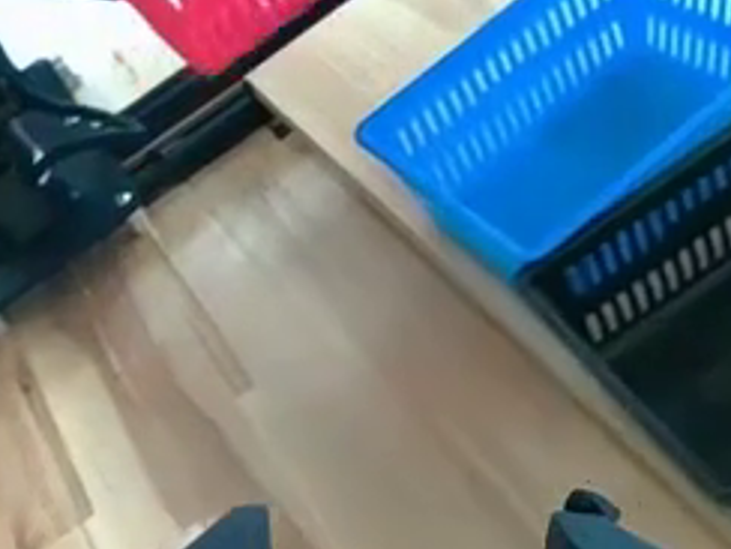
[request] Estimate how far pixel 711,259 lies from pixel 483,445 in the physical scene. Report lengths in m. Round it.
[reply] 0.12
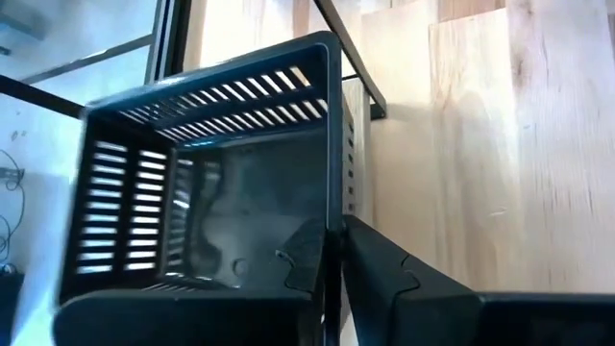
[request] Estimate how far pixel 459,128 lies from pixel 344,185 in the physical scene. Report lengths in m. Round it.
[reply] 0.12
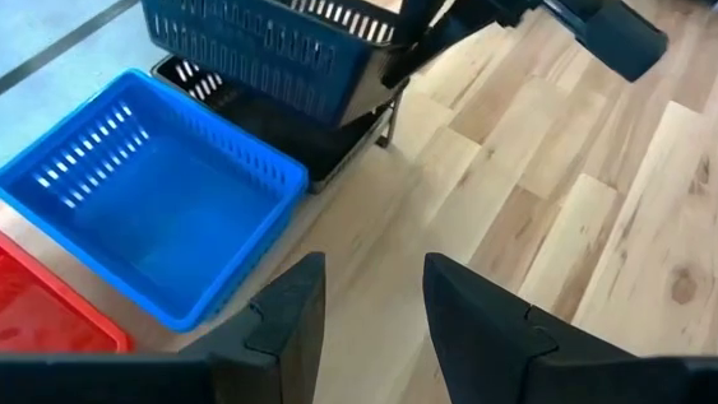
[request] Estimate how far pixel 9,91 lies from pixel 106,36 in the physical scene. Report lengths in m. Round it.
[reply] 0.39
